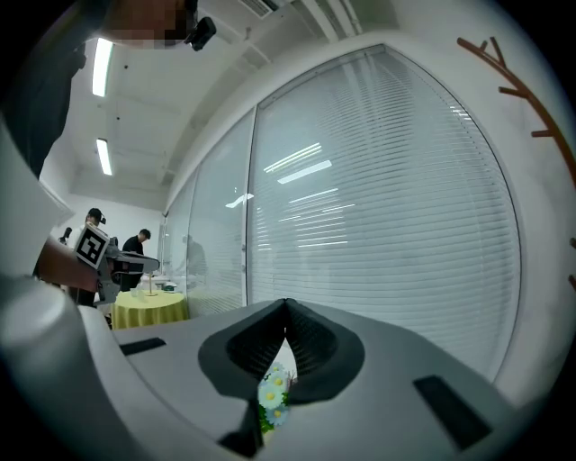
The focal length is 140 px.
Point <259, 245> from point <315, 158>, distance?
1: 13.1 cm
2: 41.7 cm
3: 23.4 cm
Answer: 2
Which one is less deep in the scene, point <310, 181> or point <395, 319>?
1: point <395, 319>
2: point <310, 181>
Answer: 1
When you look at this picture and think about how far things are from the camera, which would you say is nearer, point <367, 267> or point <267, 265>?
1: point <267, 265>
2: point <367, 267>
Answer: 2
Point <315, 158> vs point <257, 239>, which is nearer the lens?
1: point <257, 239>
2: point <315, 158>
Answer: 2
Estimate depth: point <259, 245>.
1: 92.3 cm
2: 37.3 cm
3: 58.7 cm
Answer: 3
Can you estimate how far point <257, 239> is from point <395, 319>?
1: 163.8 cm
2: 278.2 cm
3: 96.5 cm
4: 56.8 cm
Answer: 4
